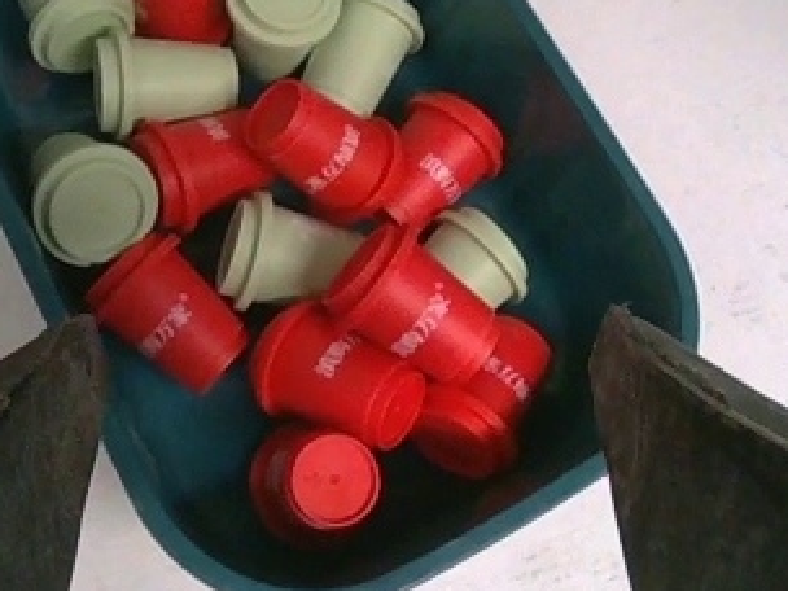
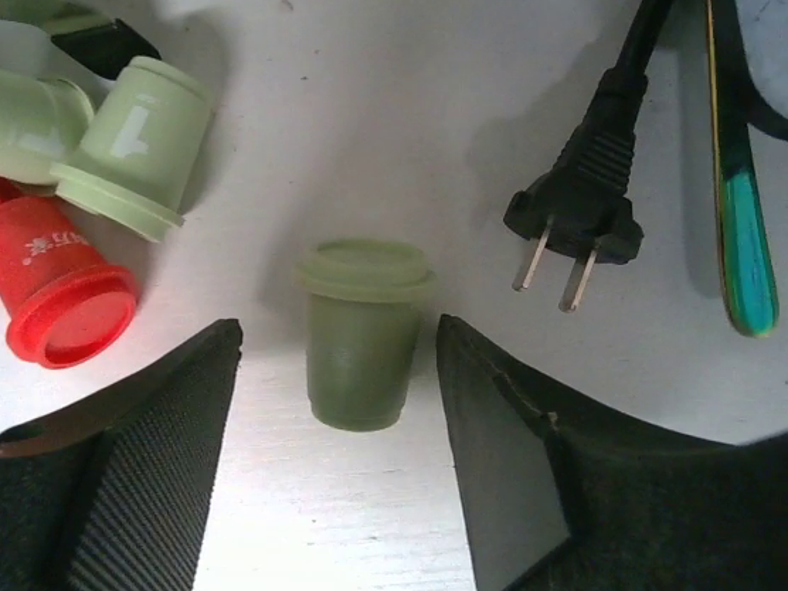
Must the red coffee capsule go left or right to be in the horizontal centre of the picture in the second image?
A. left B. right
B.
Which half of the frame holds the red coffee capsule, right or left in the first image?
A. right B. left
B.
